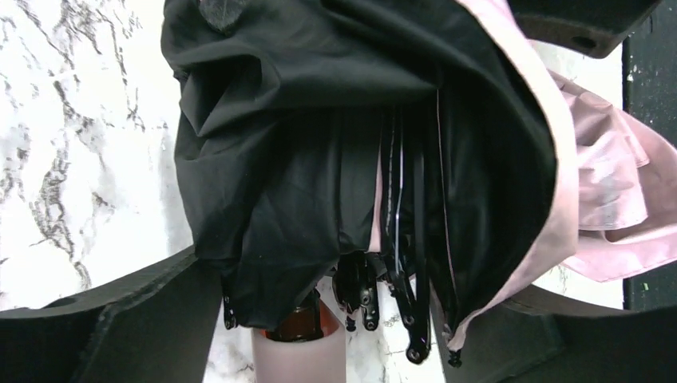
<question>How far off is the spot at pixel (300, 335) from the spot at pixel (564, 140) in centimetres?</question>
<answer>8.1 cm</answer>
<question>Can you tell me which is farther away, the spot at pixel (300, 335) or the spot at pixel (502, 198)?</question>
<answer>the spot at pixel (300, 335)</answer>
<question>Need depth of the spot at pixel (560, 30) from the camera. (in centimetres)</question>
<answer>10.7 cm</answer>
